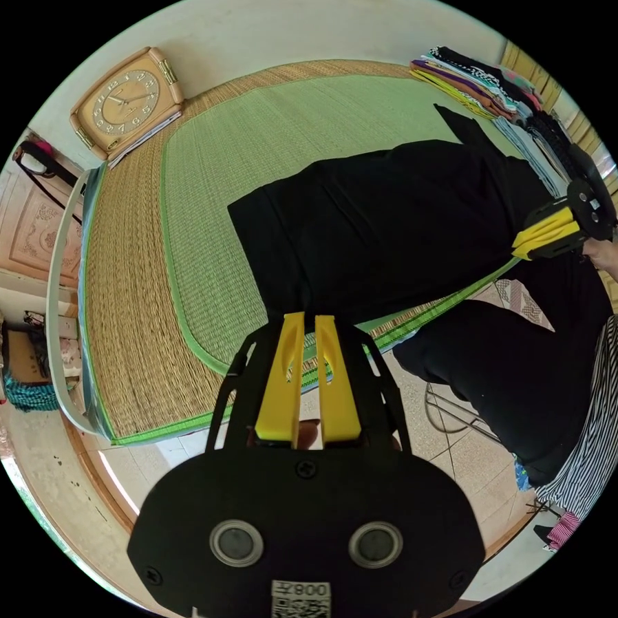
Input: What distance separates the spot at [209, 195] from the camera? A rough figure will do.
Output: 13 in
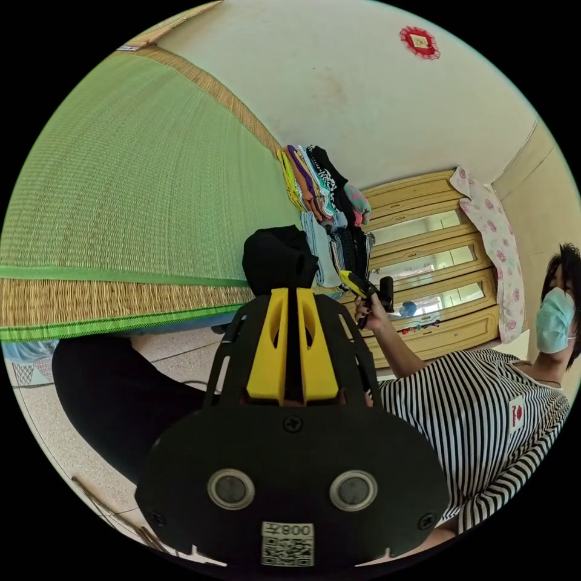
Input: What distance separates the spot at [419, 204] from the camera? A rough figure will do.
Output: 62 in
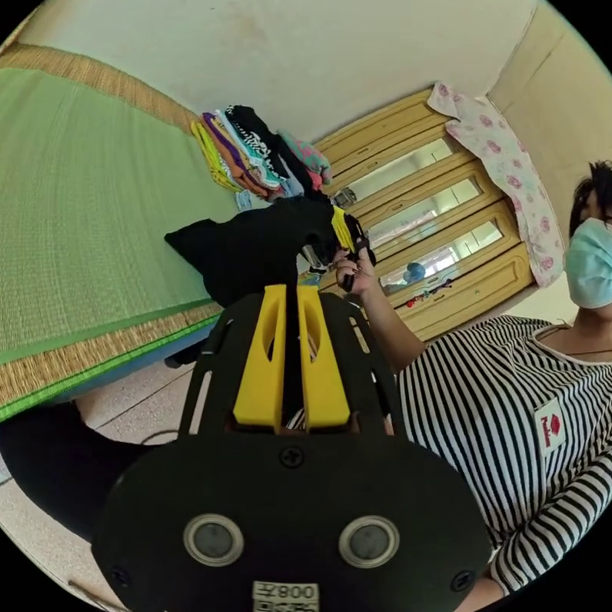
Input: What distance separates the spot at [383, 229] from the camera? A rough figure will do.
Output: 75 in
